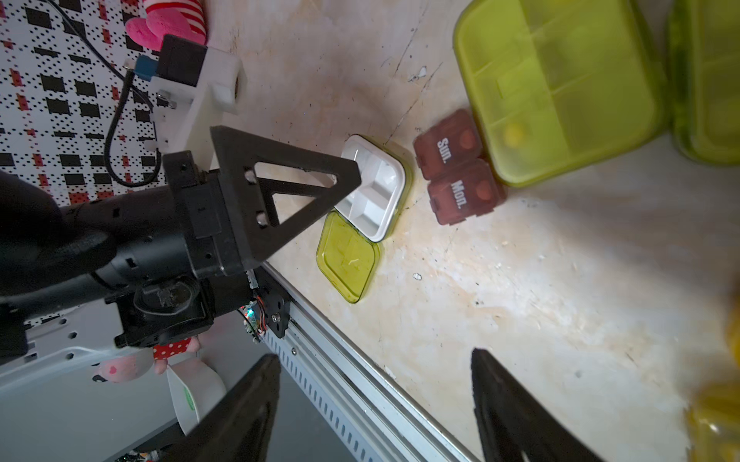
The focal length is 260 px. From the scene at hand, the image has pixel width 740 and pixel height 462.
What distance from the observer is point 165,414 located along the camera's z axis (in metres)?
0.78

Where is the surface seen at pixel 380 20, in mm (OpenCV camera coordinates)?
(7, -148, 198)

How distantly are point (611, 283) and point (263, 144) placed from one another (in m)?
0.19

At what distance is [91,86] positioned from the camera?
424mm

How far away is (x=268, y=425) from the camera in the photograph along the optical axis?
9.2 centimetres

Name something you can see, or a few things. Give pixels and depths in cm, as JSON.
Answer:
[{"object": "open pillbox", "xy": [372, 188], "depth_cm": 22.2}, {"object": "brown pillbox", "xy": [456, 171], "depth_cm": 15.4}]

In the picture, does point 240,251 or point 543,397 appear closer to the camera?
point 240,251

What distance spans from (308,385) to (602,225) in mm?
359

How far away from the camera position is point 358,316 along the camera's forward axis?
0.875 feet

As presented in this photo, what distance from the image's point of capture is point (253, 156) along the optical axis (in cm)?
13.4

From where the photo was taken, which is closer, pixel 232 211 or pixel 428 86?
pixel 232 211

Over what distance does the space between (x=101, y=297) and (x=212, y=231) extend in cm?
9.5

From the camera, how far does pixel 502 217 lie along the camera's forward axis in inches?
6.43

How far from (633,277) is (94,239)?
281mm

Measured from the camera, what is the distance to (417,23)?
0.590 feet

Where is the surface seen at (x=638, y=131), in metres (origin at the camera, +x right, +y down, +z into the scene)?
(0.108, -0.036, 0.104)

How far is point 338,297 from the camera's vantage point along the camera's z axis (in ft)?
0.93

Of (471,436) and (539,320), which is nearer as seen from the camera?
(539,320)
